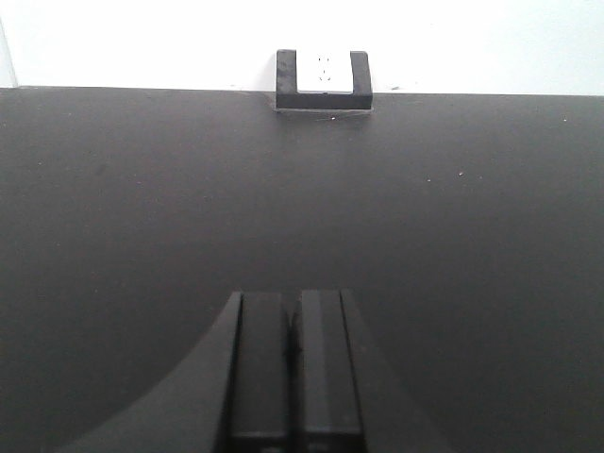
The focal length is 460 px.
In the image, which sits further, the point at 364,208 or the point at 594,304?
the point at 364,208

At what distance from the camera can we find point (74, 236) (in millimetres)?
406

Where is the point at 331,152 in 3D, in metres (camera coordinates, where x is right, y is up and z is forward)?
(0.050, 0.067, 0.575)

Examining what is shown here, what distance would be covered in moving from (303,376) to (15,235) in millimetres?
400

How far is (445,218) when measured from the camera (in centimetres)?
44.8

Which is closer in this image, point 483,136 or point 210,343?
point 210,343

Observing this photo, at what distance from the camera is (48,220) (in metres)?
0.428

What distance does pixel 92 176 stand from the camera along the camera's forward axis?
1.657 feet

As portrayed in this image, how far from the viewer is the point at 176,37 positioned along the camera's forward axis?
73.6 cm

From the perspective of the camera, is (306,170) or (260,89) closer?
(306,170)

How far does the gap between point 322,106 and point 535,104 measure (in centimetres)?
34.9

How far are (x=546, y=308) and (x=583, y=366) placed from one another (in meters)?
0.054

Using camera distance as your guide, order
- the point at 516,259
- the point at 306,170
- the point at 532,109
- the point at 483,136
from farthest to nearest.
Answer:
the point at 532,109, the point at 483,136, the point at 306,170, the point at 516,259

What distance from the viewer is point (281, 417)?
0.256ft

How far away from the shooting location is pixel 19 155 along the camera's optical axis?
54.2 cm

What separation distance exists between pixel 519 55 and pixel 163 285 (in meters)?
0.702

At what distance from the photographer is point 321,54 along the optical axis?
0.735 meters

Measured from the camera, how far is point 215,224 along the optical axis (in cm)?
42.9

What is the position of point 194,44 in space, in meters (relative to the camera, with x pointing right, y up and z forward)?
(-0.153, 0.257, 0.743)

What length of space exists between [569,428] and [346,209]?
0.252m

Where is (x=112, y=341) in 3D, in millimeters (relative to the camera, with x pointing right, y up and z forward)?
(-117, -88, 306)

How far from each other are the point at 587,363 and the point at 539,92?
63.1 centimetres

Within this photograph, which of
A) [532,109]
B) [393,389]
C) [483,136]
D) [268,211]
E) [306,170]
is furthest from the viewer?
[532,109]
